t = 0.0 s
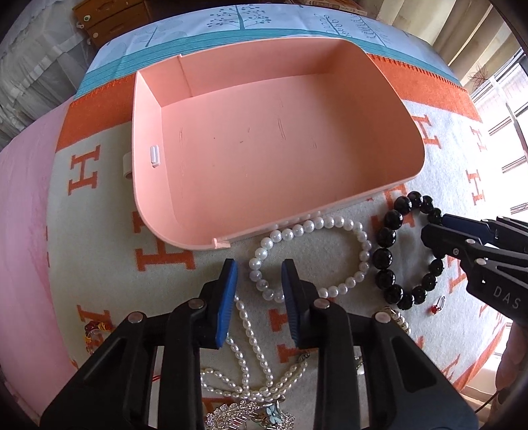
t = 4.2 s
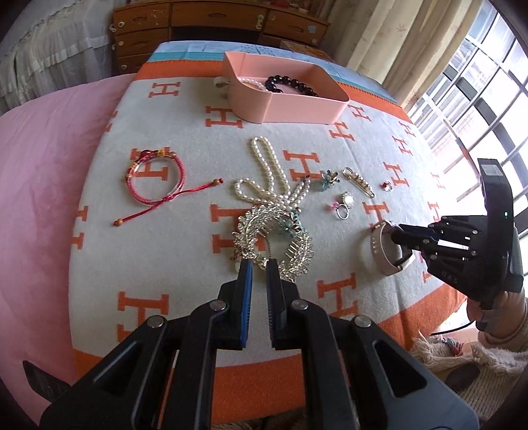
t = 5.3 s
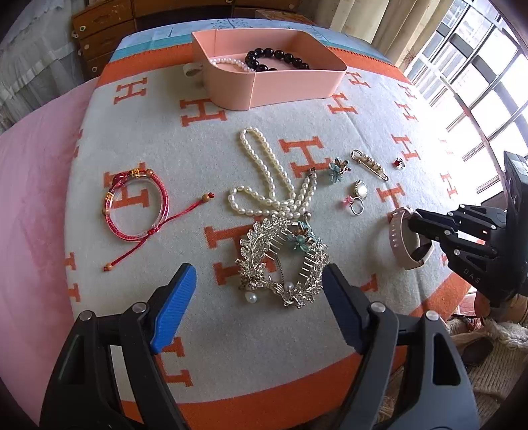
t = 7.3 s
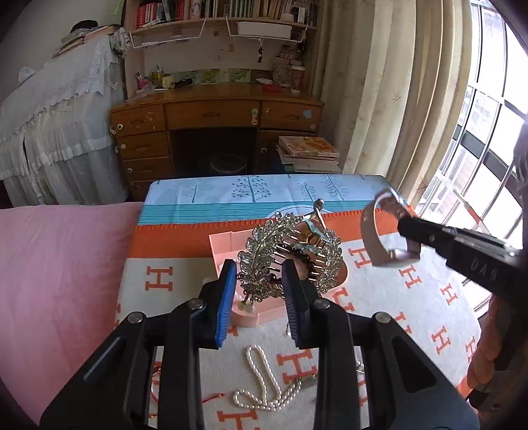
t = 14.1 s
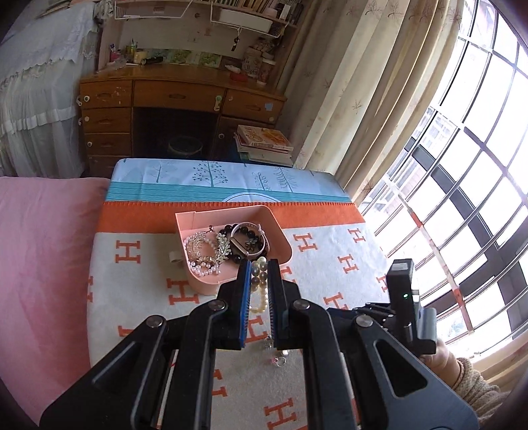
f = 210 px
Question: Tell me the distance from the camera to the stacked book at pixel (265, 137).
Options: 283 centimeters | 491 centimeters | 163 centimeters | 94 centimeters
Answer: 94 centimeters

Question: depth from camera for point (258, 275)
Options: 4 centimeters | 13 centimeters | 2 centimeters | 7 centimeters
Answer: 13 centimeters

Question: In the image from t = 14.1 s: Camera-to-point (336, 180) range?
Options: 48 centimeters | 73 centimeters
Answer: 73 centimeters

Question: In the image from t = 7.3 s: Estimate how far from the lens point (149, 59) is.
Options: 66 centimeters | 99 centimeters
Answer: 99 centimeters

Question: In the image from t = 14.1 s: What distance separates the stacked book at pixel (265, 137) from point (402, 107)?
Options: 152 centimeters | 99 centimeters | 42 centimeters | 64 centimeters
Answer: 64 centimeters

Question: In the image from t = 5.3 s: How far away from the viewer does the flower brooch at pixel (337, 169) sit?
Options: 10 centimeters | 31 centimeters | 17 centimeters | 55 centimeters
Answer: 17 centimeters

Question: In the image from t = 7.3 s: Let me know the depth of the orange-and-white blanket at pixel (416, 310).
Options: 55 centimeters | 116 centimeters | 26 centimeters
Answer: 26 centimeters

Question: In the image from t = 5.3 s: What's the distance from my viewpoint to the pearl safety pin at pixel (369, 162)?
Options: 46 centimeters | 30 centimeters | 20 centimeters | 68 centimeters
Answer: 20 centimeters

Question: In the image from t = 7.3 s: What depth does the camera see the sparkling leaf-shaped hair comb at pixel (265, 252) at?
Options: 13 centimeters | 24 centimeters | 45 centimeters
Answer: 13 centimeters

